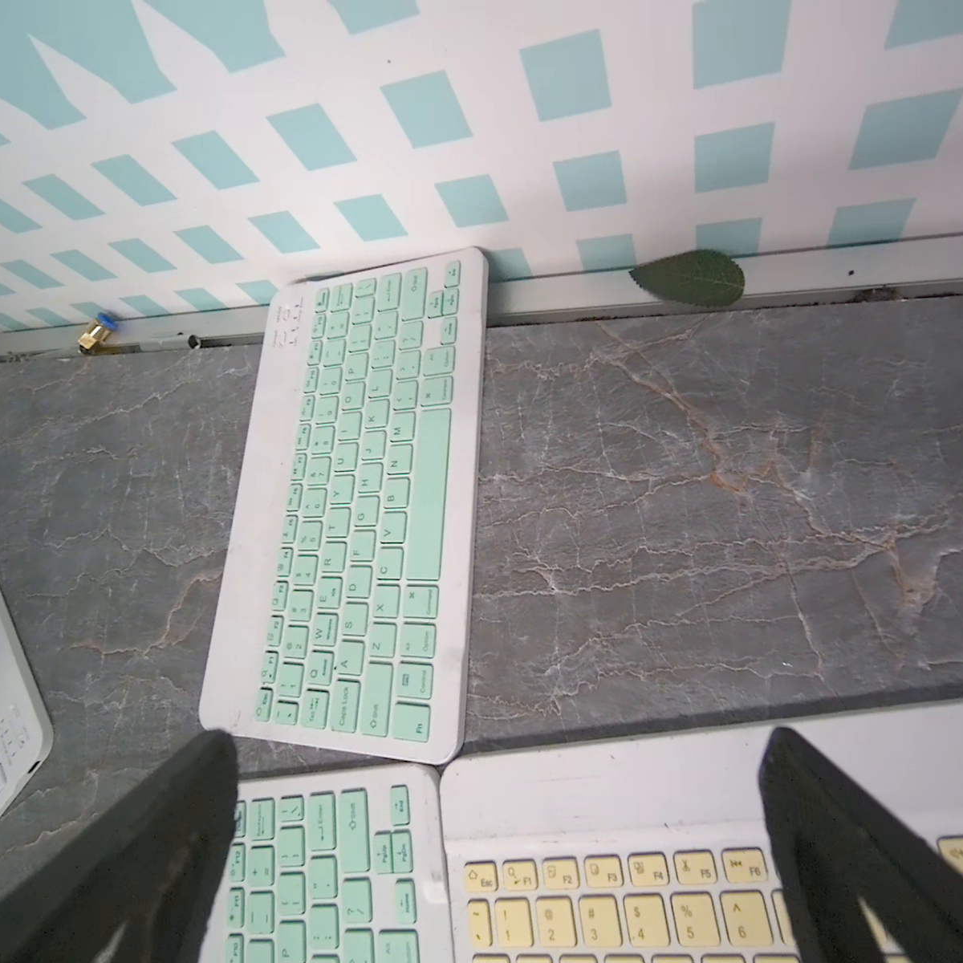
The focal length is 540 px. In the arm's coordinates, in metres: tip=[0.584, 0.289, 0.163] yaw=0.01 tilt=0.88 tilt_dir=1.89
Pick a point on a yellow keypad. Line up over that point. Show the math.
Yellow keypad: pixel (656, 861)
Where the gripper would land: (620, 726)
Error right in the image ≈ 0.012 m
Error up in the image ≈ -0.042 m
Image right, in the arm's axes = (cos(yaw), sin(yaw)) = (cos(0.01), sin(0.01)) = (1.000, 0.010)
Image up, in the arm's axes = (-sin(yaw), cos(yaw)) = (-0.010, 1.000)
Move = error right × image right + error up × image up = 0.012 × (1.000, 0.010) + (-0.042) × (-0.010, 1.000) = (0.012, -0.042) m
New position = tip + move = (0.584, 0.289) + (0.012, -0.042) = (0.596, 0.247) m
Length of the move = √(0.012² + (-0.042)²) = 0.044 m
Lined up already (within 0.02 m)? 0.044 ≥ 0.02, so no
